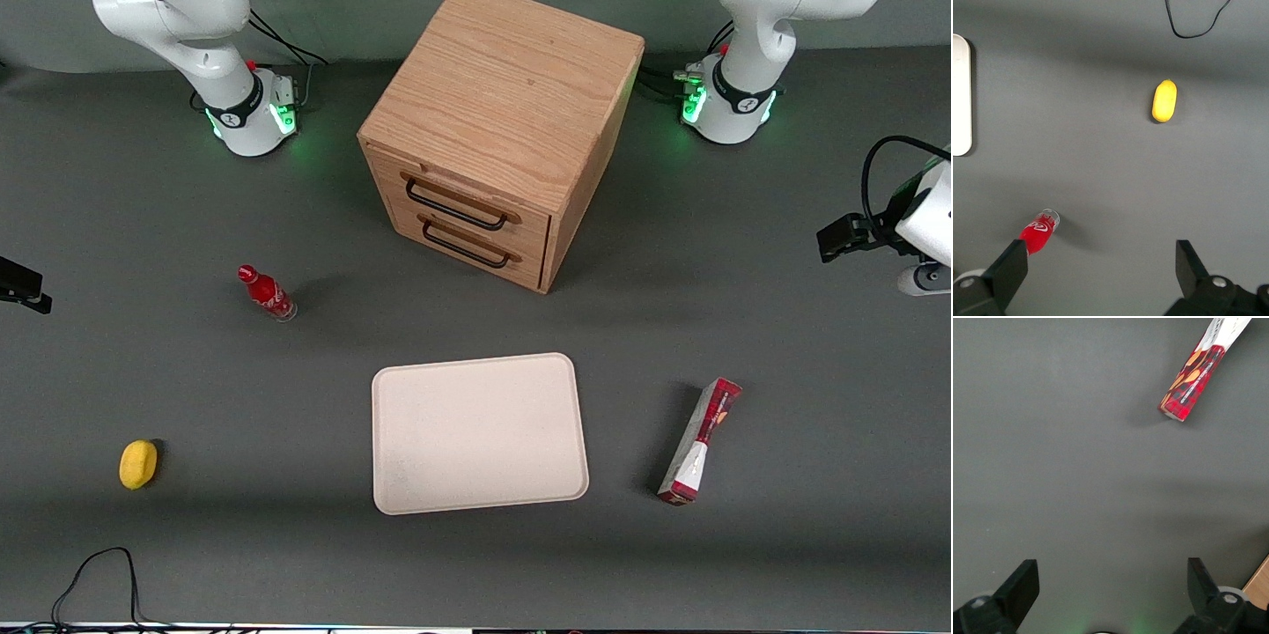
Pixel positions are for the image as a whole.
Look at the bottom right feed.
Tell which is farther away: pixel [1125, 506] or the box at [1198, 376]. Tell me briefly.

Pixel [1125, 506], by depth.

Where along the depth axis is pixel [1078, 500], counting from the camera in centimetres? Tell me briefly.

Close to 56.6 cm.

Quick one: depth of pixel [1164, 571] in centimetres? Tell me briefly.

Somewhere near 58.4 cm.

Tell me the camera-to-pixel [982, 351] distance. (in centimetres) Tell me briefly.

Its depth is about 51.6 cm.

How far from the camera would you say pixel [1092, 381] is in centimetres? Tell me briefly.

It's roughly 50.5 cm from the lens.

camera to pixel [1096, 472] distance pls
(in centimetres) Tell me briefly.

It's roughly 54.7 cm from the lens.

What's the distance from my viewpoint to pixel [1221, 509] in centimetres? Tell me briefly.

Depth: 53.4 cm.

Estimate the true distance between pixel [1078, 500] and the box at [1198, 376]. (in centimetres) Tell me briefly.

Approximately 34.3 cm.

